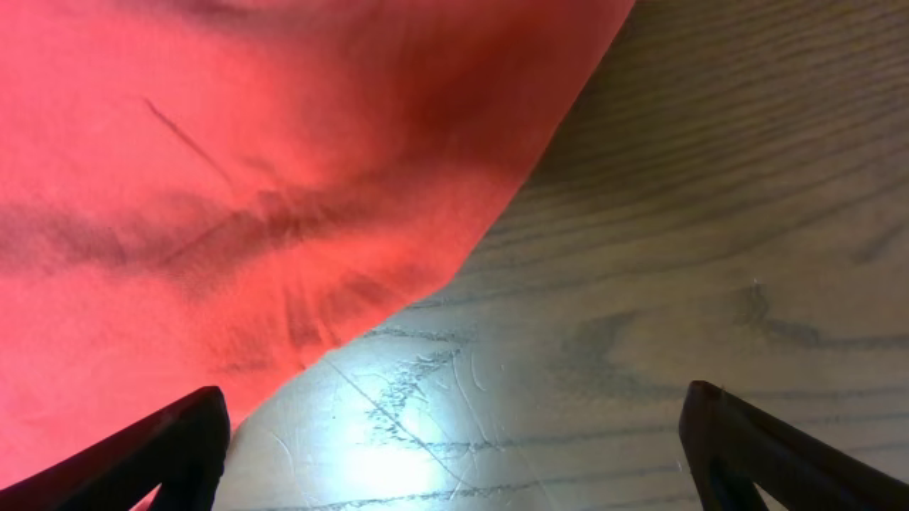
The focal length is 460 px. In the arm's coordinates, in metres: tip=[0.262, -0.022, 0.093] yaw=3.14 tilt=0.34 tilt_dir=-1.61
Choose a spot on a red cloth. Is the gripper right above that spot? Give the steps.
Red cloth: at (270, 151)
Where the gripper would land: (448, 312)
Gap right in the image ≈ -0.075 m
Gap up in the image ≈ 0.068 m
Image right, in the arm's axes = (cos(yaw), sin(yaw)) = (cos(3.14), sin(3.14)) = (-1.000, 0.002)
Image up, in the arm's axes = (-sin(yaw), cos(yaw)) = (-0.002, -1.000)
Move = gap right × image right + gap up × image up = -0.075 × (-1.000, 0.002) + 0.068 × (-0.002, -1.000) = (0.075, -0.068) m
New position = tip + move = (0.262, -0.022) + (0.075, -0.068) = (0.337, -0.090) m
Length of the move = √(0.075² + (-0.068)²) = 0.101 m
Lined up (within 0.02 m)? 0.101 ≥ 0.02, so no
